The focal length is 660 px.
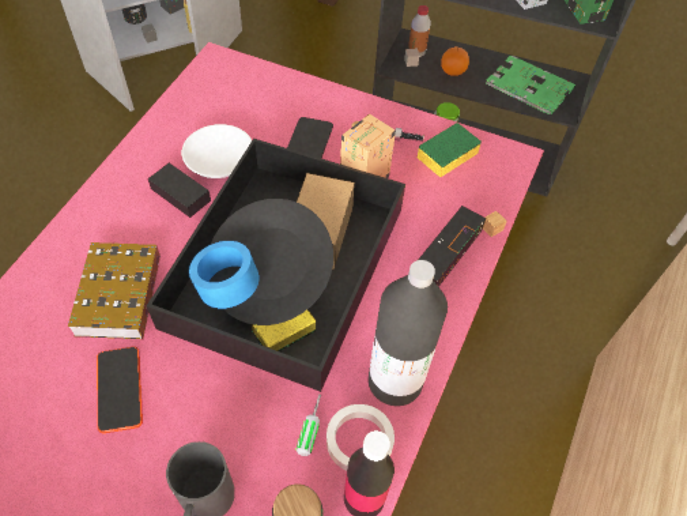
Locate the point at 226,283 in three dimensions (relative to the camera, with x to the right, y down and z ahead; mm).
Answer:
(-181, 40, 1015)

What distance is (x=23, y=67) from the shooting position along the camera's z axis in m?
2.432

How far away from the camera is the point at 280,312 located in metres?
1.068

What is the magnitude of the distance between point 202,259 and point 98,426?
30.6 centimetres

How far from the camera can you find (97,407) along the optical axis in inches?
39.44

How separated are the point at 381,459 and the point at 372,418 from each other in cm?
24.3

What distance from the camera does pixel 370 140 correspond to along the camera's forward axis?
1193 mm

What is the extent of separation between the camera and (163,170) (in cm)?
126.0

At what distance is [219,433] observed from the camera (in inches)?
39.09

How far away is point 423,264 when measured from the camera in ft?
2.656

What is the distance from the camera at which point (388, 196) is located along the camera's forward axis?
123.6 centimetres

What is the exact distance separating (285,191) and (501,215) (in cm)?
40.4

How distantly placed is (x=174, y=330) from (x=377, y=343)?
0.353 metres

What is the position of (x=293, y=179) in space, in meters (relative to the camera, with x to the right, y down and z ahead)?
(-0.098, -0.152, 1.296)

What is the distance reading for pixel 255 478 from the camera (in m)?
0.955

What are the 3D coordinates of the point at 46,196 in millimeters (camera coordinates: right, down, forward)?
(-943, -195, 2079)
